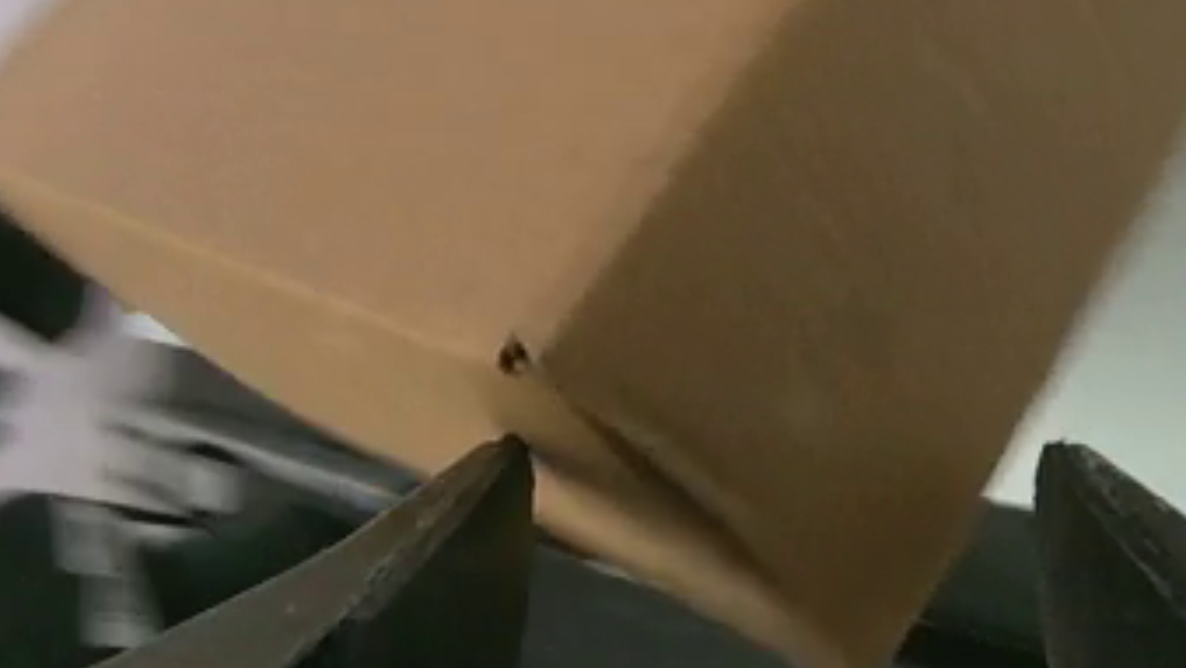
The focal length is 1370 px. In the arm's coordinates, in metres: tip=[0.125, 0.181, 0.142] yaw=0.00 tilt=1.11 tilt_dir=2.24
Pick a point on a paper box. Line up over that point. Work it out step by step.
Paper box: pixel (816, 1)
Spot straight below the gripper: (785, 479)
Offset right in the picture: about 0.015 m
Offset up in the picture: about 0.049 m
Picture right, in the arm's axes = (cos(yaw), sin(yaw)) = (cos(0.00), sin(0.00)) = (1.000, 0.000)
Picture up, in the arm's axes = (-sin(yaw), cos(yaw)) = (0.000, 1.000)
Move = offset right * picture right + offset up * picture up = 0.015 * (1.000, 0.000) + 0.049 * (0.000, 1.000) = (0.015, 0.049) m
Goal = tip + move = (0.125, 0.181) + (0.015, 0.049) = (0.140, 0.230) m
Length of the move = sqrt(0.015^2 + 0.049^2) = 0.051 m
Lined up before the move (within 0.02 m)? 0.051 >= 0.02, so no
